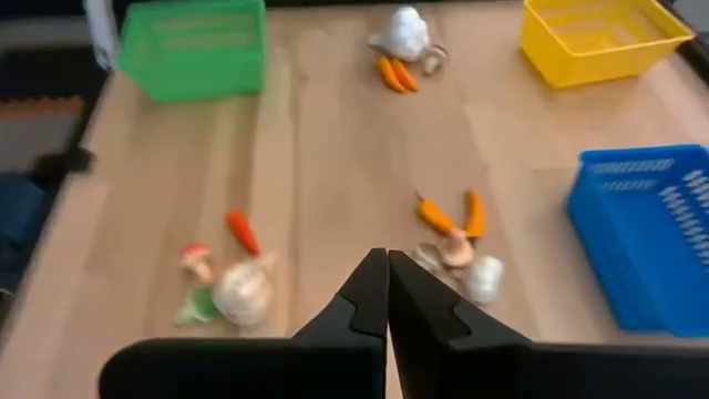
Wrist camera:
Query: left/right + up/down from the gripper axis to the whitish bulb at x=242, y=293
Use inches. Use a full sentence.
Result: To center the whitish bulb at x=242, y=293 on the tool axis, the gripper moves 3.6 inches to the left and 3.7 inches down.
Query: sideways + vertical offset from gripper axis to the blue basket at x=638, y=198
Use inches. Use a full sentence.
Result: To center the blue basket at x=638, y=198 on the tool axis, the gripper moves 10.2 inches to the right and 2.4 inches down.
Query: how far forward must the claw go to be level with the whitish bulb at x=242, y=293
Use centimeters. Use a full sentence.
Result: Ignoring sideways offset, the whitish bulb at x=242, y=293 is ahead of the fingertips along the gripper's pointing direction by 11.8 centimeters.
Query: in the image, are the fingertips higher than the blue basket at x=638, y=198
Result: No.
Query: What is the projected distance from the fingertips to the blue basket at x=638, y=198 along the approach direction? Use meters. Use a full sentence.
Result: The fingertips would draw level with the blue basket at x=638, y=198 after a forward move of 0.224 meters.
